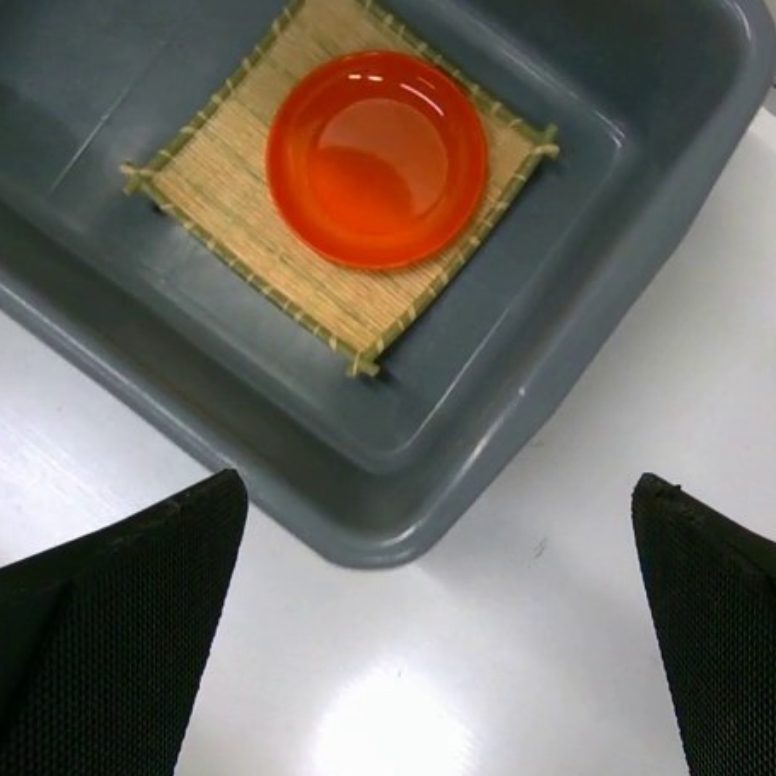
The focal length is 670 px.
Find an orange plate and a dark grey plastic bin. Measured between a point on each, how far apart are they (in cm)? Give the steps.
Orange plate: at (377, 144), depth: about 47.1 cm
Dark grey plastic bin: at (33, 92), depth: about 47.6 cm
Offset in the image plane: about 25.2 cm
Depth offset = 47.6 - 47.1 = 0.5 cm
Straight-line distance = sqrt(offset in the image plane^2 + depth offset^2) = sqrt(25.2^2 + 0.5^2) = 25.2 cm
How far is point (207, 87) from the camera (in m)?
0.478
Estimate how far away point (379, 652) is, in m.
0.489
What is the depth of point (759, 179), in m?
0.502
